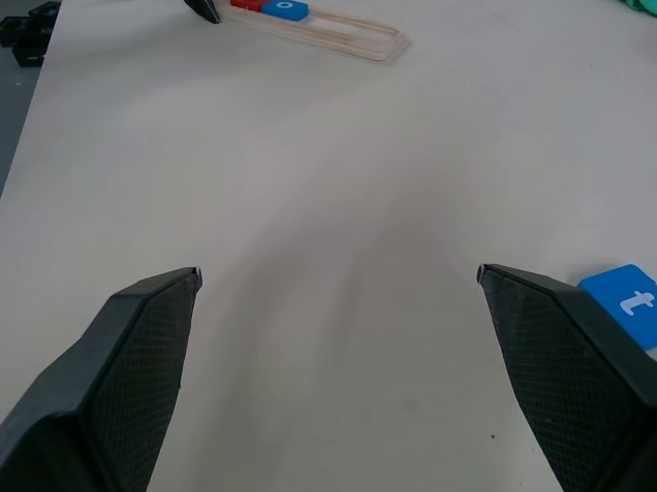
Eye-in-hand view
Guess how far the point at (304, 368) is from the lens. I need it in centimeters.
13.3
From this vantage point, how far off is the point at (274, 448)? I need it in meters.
0.114
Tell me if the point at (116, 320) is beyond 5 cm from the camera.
Yep
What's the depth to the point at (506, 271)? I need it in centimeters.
9.3
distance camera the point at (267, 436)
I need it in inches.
4.6
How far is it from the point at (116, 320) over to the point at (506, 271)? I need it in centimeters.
8.0
